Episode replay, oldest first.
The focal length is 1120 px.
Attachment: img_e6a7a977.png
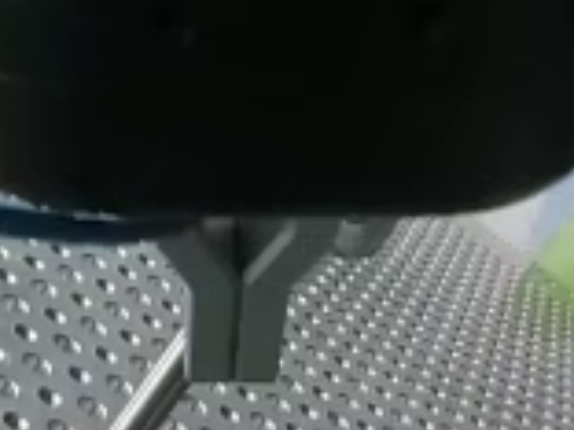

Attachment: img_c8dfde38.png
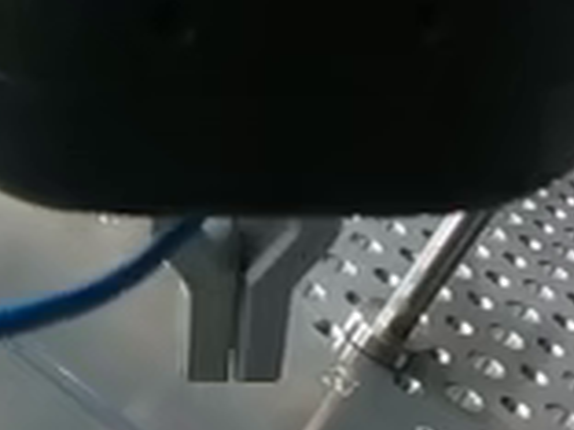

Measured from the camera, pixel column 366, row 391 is 221mm away.
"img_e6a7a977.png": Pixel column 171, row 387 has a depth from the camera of 203mm.
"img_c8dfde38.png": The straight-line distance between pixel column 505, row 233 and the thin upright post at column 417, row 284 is 112mm.
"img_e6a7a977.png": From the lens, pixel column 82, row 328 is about 338mm away.
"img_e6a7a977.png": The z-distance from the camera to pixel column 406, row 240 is 665mm.
